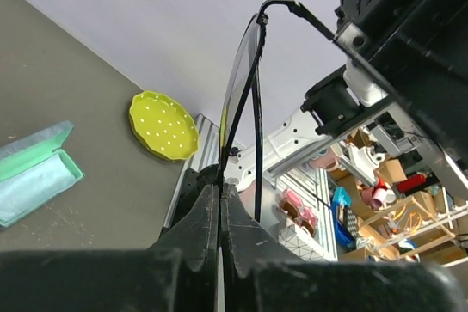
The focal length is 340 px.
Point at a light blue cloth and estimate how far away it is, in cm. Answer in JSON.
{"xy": [14, 197], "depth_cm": 50.4}
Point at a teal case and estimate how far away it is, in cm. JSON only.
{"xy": [12, 180], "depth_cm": 50.9}
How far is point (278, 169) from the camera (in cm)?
101.3
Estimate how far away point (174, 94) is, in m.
0.925
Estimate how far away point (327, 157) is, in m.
1.201
